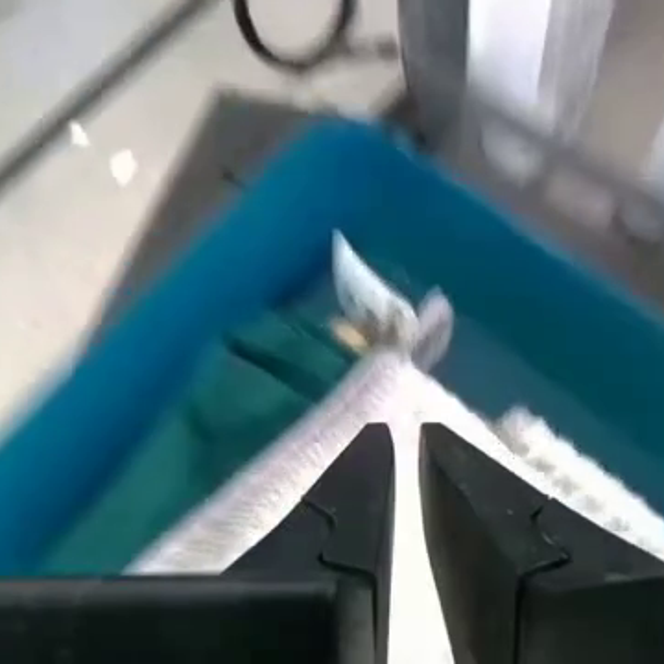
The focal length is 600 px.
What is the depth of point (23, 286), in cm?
127.9
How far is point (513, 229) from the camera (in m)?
0.159
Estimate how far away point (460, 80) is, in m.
0.169
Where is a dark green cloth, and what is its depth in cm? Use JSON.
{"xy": [270, 369], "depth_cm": 16.4}
